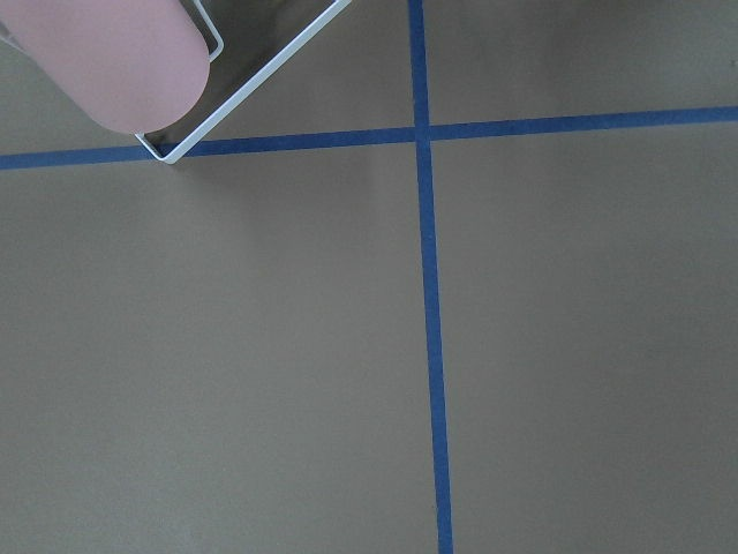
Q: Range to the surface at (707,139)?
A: 350mm
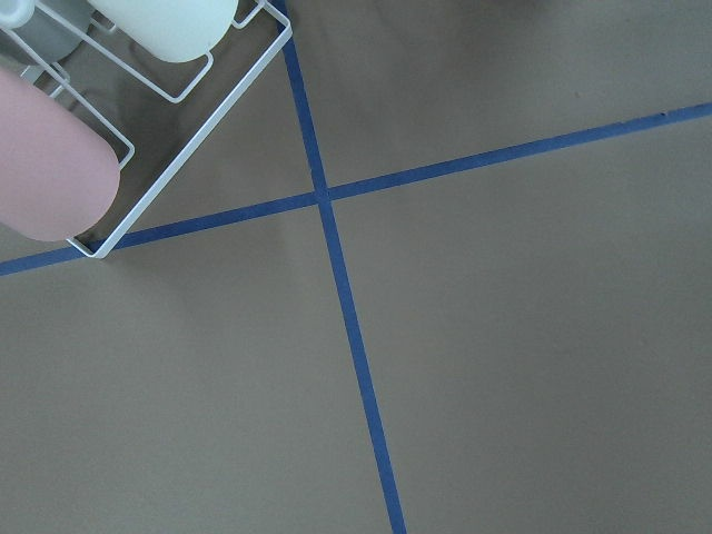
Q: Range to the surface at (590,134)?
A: 390mm
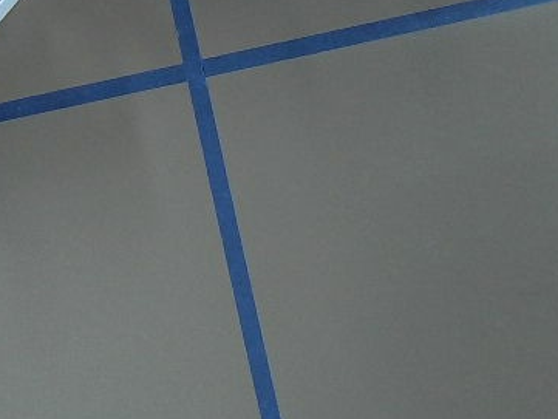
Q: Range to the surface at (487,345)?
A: 386mm
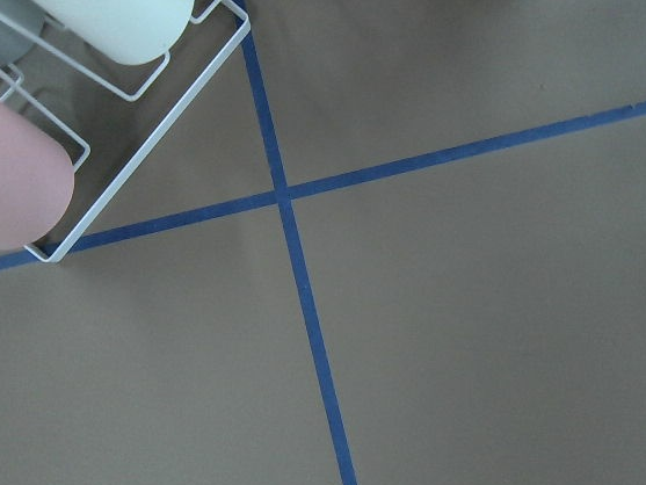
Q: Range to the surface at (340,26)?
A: 402mm
